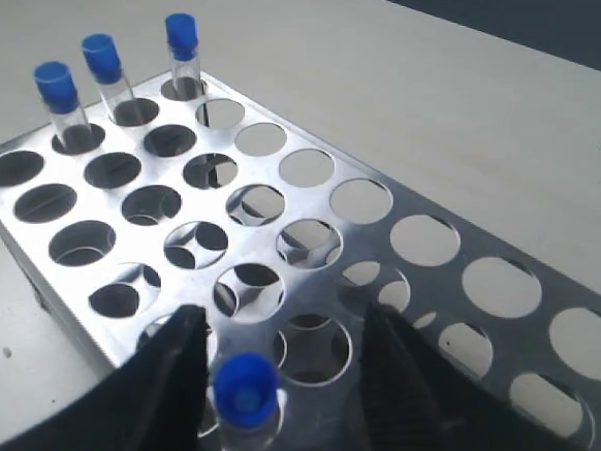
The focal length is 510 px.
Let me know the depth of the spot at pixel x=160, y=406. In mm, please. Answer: 77 millimetres
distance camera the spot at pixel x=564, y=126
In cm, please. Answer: 35.6 centimetres
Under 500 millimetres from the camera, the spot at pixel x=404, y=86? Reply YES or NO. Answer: YES
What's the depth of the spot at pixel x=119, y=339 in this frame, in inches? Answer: 5.6 inches
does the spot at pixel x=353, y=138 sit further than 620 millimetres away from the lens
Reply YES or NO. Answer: NO
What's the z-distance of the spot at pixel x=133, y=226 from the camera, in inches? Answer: 6.7 inches
